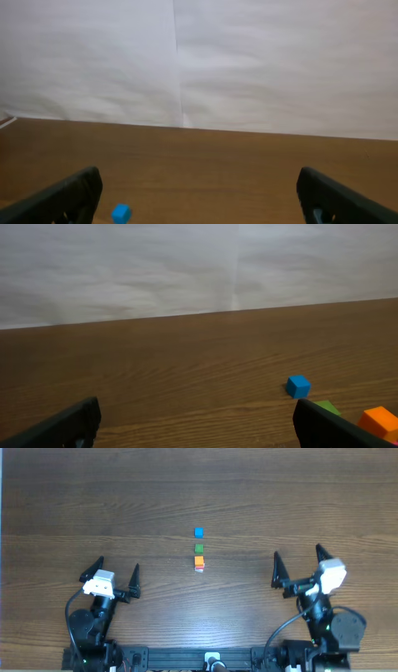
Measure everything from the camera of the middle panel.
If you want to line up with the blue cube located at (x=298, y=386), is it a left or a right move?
My answer: right.
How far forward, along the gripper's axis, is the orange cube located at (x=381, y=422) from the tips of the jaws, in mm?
About 105 millimeters along the axis.
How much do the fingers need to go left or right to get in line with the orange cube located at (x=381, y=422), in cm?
Probably 21 centimeters right.
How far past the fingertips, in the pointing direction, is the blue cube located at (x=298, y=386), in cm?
19 centimeters from the fingertips.
